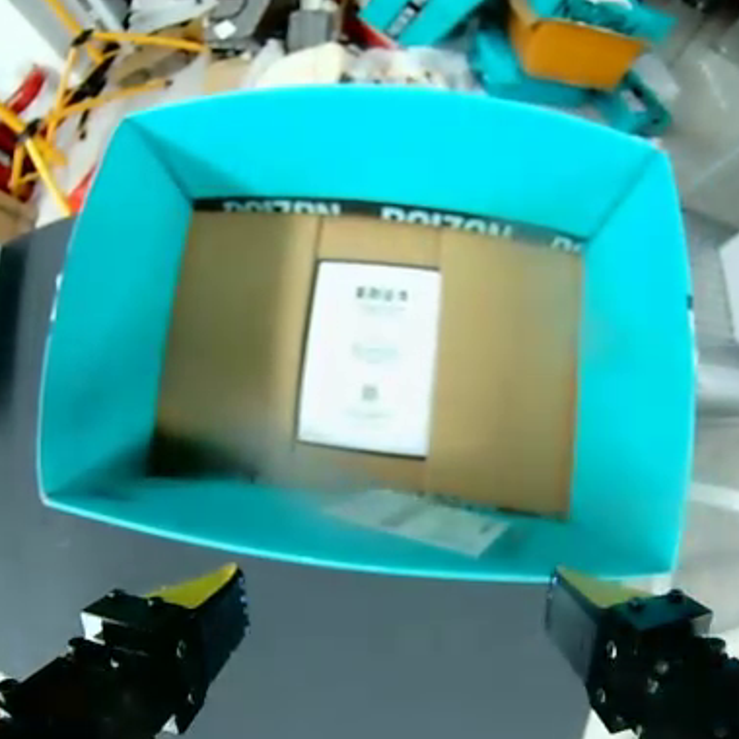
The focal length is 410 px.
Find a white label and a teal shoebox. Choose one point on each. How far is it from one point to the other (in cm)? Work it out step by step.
White label: pixel (370, 354), depth ≈ 34.3 cm
Teal shoebox: pixel (179, 156), depth ≈ 24.9 cm
Gap in the image plane ≈ 22.7 cm
Depth gap = 34.3 - 24.9 = 9.4 cm
Distance = √(gap in the image plane² + depth gap²) = √(22.7² + 9.4²) = 24.6 cm
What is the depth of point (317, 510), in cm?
27.4
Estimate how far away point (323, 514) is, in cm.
26.6
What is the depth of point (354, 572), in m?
0.349
